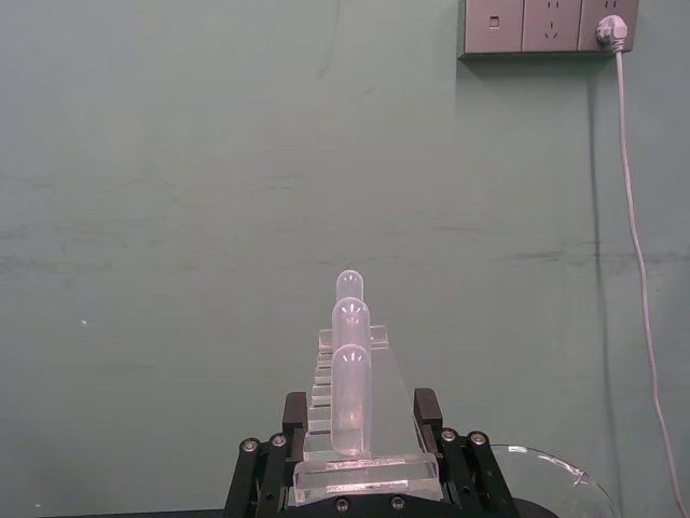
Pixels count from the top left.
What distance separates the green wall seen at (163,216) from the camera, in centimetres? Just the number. 68.5
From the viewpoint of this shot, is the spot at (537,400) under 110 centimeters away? yes
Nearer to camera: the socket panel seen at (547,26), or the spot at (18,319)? socket panel seen at (547,26)
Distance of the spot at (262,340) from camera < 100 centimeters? yes
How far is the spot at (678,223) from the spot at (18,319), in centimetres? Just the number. 112.8
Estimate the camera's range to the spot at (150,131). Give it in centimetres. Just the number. 65.4
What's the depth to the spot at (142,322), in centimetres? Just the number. 72.3
